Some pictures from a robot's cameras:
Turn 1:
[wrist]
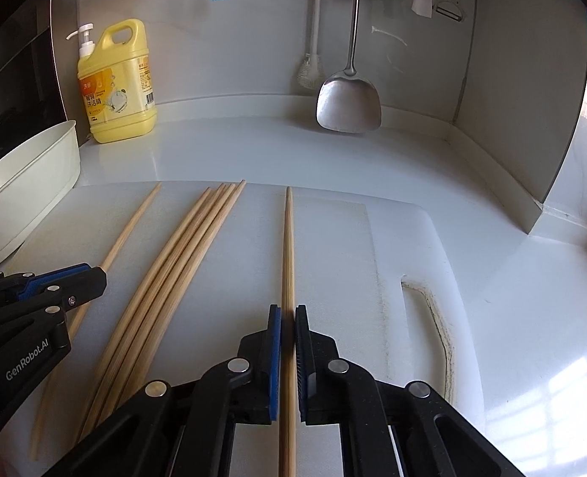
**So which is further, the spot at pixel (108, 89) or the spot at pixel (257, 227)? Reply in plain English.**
Checking the spot at pixel (108, 89) against the spot at pixel (257, 227), the farther from the camera turns out to be the spot at pixel (108, 89).

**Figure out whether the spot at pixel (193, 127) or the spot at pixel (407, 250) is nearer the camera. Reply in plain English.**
Between the spot at pixel (407, 250) and the spot at pixel (193, 127), the one more in the foreground is the spot at pixel (407, 250).

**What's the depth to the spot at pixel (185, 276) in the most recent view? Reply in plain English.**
In camera coordinates, the spot at pixel (185, 276) in the most recent view has a depth of 14.2 centimetres.

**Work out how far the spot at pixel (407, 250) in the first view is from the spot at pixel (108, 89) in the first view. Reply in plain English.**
The distance from the spot at pixel (407, 250) in the first view to the spot at pixel (108, 89) in the first view is 47.1 centimetres.

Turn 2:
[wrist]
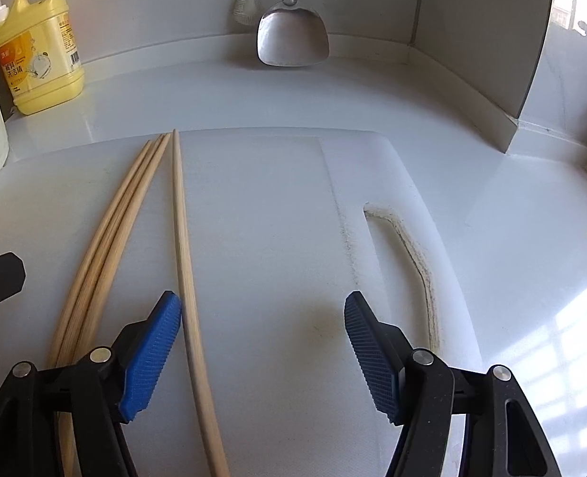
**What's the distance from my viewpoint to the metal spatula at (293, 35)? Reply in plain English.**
The metal spatula at (293, 35) has a depth from the camera of 30.5 centimetres.

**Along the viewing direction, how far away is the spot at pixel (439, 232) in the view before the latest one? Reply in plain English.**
From where the picture was taken, the spot at pixel (439, 232) in the view before the latest one is about 20.6 centimetres away.

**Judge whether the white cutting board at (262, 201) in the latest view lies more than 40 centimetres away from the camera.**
no

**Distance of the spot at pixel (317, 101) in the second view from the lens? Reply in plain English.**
From the look of it, the spot at pixel (317, 101) in the second view is 27.6 centimetres from the camera.

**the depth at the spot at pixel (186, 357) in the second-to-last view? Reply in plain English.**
From the look of it, the spot at pixel (186, 357) in the second-to-last view is 10.8 centimetres from the camera.

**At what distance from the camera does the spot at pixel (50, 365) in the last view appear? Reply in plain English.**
The z-distance from the camera to the spot at pixel (50, 365) in the last view is 9.0 centimetres.

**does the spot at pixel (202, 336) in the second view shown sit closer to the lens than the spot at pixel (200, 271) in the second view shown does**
yes

